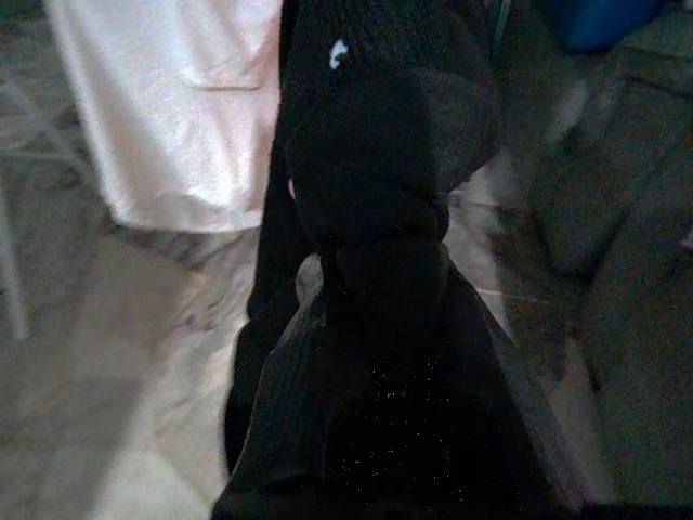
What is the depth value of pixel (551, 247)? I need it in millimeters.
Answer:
942
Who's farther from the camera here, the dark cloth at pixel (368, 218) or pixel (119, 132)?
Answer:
pixel (119, 132)
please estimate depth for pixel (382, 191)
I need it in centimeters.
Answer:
6.6
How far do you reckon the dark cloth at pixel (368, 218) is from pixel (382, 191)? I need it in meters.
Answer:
0.005
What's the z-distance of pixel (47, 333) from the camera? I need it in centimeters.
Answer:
89.6
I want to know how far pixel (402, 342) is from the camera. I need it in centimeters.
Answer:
6.8
